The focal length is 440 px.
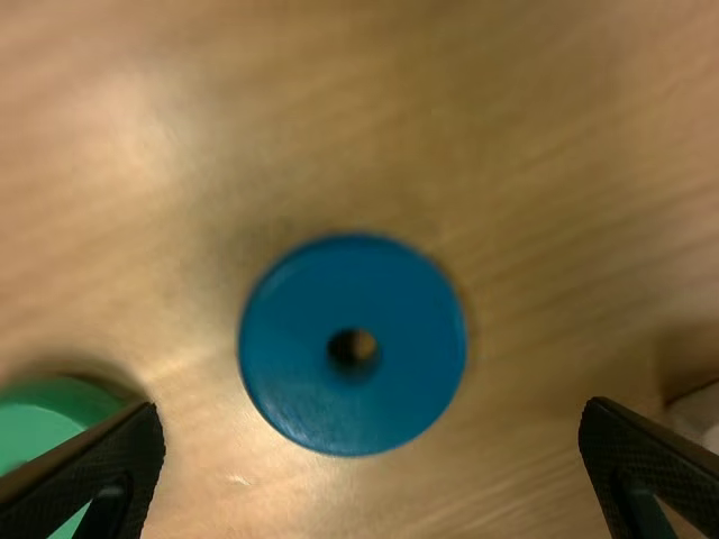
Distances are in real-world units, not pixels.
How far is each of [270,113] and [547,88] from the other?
0.273 feet

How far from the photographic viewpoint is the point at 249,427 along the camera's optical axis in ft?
0.475

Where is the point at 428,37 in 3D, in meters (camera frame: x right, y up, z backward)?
(0.019, 0.067, -0.127)

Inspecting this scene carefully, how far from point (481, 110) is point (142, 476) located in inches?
4.90

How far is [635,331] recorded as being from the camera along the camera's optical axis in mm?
146

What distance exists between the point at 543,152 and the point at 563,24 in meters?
0.037

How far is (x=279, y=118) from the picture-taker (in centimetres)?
12.9

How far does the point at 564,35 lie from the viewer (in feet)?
0.423

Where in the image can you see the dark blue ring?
(292, 359)

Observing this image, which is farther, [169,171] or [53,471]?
[169,171]

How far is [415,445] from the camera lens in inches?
5.85

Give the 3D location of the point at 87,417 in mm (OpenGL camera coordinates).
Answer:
(-79, -43, -124)

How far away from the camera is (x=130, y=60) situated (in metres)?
0.125

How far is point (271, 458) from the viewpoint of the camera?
0.482 ft

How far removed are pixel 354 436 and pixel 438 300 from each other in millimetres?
46

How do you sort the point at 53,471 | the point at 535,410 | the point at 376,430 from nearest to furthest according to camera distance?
the point at 53,471 → the point at 376,430 → the point at 535,410

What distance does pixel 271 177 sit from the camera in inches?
5.19

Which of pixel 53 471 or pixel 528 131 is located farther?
pixel 528 131

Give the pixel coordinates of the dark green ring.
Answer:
(32, 434)
